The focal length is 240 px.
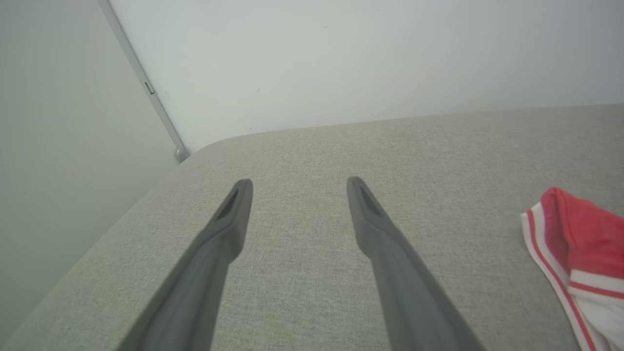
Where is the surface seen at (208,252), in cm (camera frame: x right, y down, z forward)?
(-3.1, 2.6, 7.1)

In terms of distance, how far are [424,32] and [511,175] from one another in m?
0.39

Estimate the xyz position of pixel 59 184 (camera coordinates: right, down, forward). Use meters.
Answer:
(-0.570, 0.041, 0.506)

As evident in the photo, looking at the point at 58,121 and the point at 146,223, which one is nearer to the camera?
the point at 146,223

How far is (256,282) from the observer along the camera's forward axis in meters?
0.20

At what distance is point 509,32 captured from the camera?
18.13 inches

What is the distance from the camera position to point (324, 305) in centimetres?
17.6

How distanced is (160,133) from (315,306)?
802 mm

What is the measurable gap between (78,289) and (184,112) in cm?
64.1

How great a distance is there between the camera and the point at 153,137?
0.74 metres

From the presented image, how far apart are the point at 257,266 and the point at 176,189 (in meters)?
0.23

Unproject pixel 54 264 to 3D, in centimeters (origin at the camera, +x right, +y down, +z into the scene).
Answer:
(-56.5, 21.8, 48.4)

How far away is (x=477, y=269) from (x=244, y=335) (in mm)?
182

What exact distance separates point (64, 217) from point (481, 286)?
771 mm

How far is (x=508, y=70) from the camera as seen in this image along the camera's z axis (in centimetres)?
49.9

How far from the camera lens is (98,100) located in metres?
0.59

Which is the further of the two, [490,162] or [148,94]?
[148,94]

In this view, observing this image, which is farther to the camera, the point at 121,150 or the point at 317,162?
the point at 121,150

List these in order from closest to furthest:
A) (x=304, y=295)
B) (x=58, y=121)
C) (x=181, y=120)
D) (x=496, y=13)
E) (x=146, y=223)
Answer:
(x=304, y=295) < (x=146, y=223) < (x=496, y=13) < (x=58, y=121) < (x=181, y=120)

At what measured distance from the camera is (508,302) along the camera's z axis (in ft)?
0.50

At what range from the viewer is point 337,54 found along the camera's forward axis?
0.56 m

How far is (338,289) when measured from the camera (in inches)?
7.23

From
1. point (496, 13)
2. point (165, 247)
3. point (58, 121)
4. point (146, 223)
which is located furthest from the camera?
point (58, 121)
